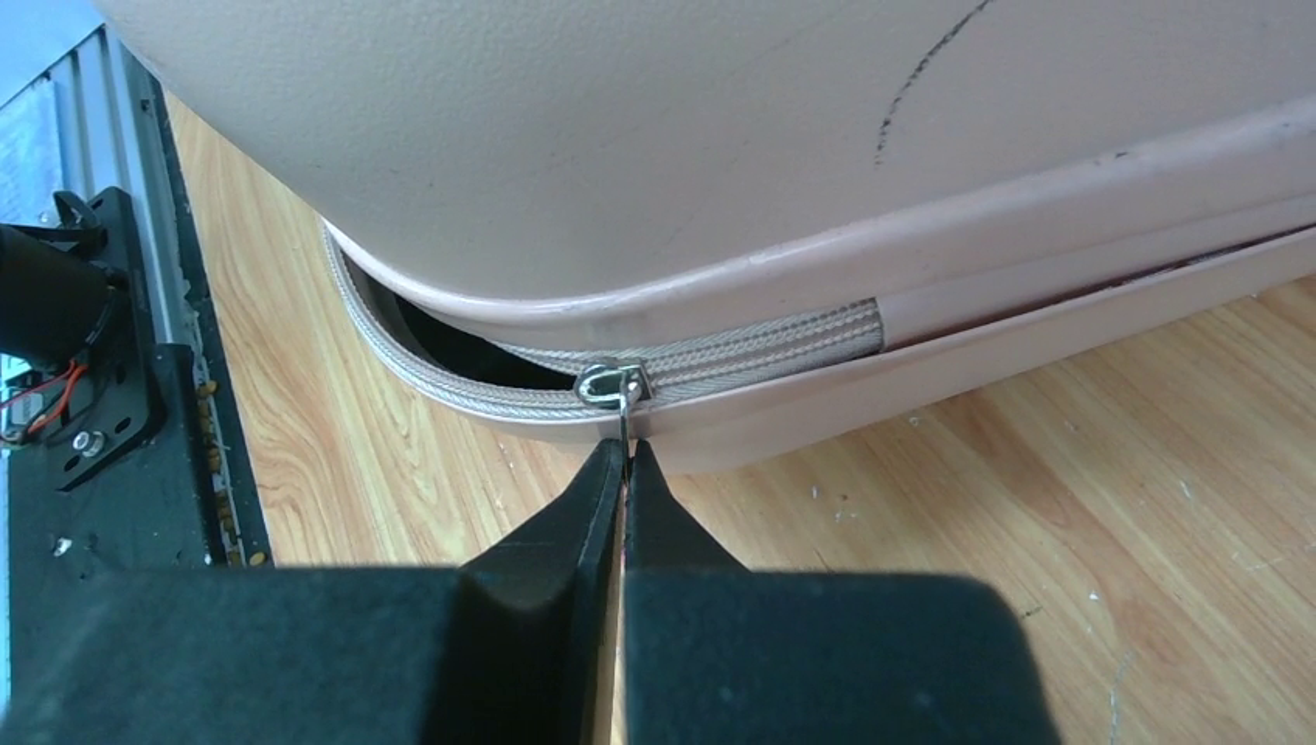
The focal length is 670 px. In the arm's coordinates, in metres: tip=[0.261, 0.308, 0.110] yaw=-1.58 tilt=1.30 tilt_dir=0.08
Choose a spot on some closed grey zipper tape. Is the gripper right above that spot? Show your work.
Closed grey zipper tape: pixel (744, 345)
Where the gripper would land: (625, 456)
Offset right in the picture: about 0.031 m
Offset up in the picture: about 0.012 m
Picture right, in the arm's axes = (cos(yaw), sin(yaw)) = (cos(-1.58), sin(-1.58)) = (-0.009, -1.000)
Picture up, in the arm's axes = (-sin(yaw), cos(yaw)) = (1.000, -0.009)
Move = offset right * picture right + offset up * picture up = 0.031 * (-0.009, -1.000) + 0.012 * (1.000, -0.009) = (0.012, -0.031) m
Target = tip + move = (0.261, 0.308) + (0.012, -0.031) = (0.273, 0.277) m
Length of the move = sqrt(0.012^2 + (-0.031)^2) = 0.033 m
Lined up (within 0.02 m)? 0.033 >= 0.02, so no
